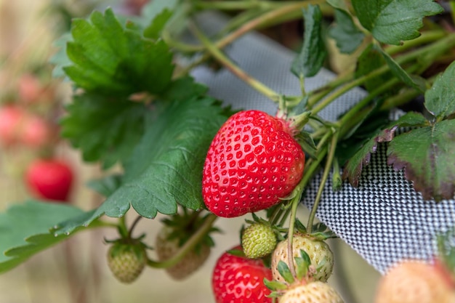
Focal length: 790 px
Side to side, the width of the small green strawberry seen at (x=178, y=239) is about 22 mm.
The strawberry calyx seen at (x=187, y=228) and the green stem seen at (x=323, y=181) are 73 mm apart.
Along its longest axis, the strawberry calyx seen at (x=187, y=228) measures 22 mm.
